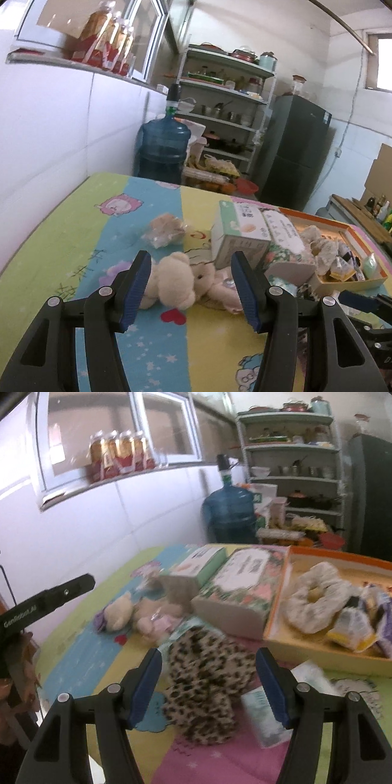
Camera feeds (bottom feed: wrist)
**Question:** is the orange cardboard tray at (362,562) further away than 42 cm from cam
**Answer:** no

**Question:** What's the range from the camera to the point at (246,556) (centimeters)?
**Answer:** around 25.1 cm

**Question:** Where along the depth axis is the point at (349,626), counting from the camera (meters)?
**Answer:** around 0.143 m

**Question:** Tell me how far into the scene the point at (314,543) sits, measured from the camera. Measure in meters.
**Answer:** around 0.983 m

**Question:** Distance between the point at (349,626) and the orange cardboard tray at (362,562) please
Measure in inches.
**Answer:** around 7.6 in

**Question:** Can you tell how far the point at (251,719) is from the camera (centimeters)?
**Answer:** around 11.3 cm

